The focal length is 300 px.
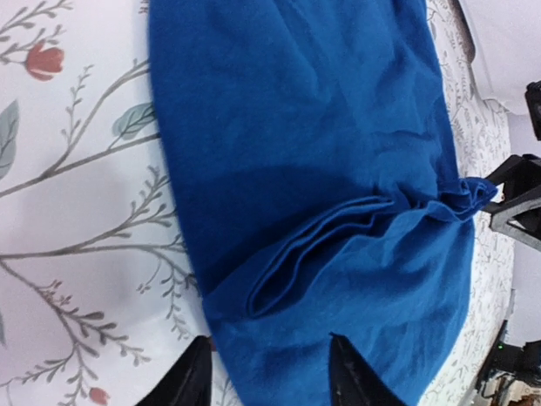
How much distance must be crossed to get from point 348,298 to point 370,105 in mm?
106

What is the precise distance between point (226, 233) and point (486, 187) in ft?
0.760

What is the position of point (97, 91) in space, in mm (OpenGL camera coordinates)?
(-64, 40, -91)

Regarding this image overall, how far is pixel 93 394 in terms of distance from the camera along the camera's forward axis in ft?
0.290

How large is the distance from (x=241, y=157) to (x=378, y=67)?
0.115 m

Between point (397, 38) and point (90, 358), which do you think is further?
point (397, 38)

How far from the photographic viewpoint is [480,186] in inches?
8.38

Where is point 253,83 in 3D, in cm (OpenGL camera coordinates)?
(-0.7, 5.0, -11.8)

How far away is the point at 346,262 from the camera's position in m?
0.143

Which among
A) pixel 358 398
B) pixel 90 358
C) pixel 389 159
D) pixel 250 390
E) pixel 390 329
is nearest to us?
pixel 358 398

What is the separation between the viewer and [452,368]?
0.310 metres

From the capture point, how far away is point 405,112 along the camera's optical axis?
0.178 m

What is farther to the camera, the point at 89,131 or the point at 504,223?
the point at 504,223

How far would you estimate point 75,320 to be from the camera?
87mm

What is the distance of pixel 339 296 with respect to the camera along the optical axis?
0.449 ft

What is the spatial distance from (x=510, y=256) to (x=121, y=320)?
2.328ft

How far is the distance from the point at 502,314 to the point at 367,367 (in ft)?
2.273

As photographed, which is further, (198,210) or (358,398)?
(198,210)

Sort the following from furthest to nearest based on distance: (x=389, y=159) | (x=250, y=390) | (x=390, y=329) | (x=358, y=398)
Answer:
(x=390, y=329)
(x=389, y=159)
(x=250, y=390)
(x=358, y=398)

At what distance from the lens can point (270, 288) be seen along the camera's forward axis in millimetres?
115

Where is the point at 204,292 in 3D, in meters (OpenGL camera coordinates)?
(-0.027, -0.036, -0.115)

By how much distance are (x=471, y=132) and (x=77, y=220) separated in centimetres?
39.6

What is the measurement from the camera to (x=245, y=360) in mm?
120
